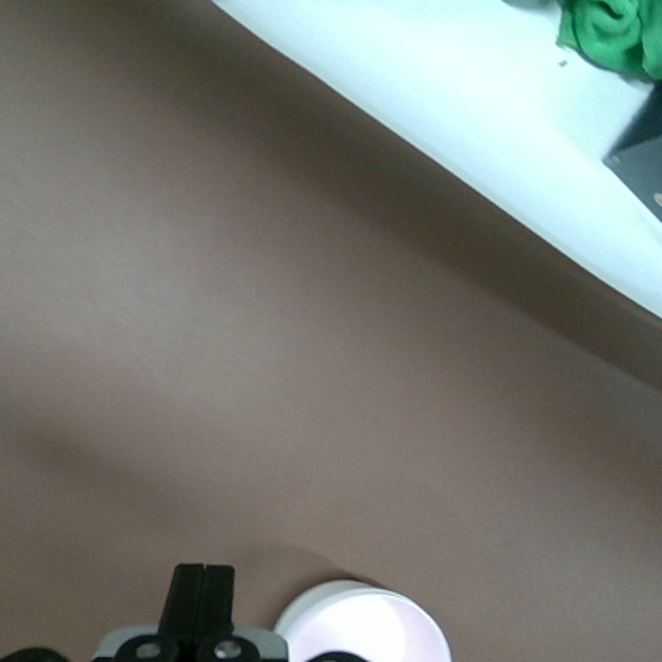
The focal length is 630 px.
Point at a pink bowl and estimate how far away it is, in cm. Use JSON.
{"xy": [366, 641], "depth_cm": 42.6}
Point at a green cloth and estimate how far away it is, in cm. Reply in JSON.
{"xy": [630, 18], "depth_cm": 43.1}
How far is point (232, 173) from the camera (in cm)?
40.7
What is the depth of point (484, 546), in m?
0.46
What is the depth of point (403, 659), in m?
0.42
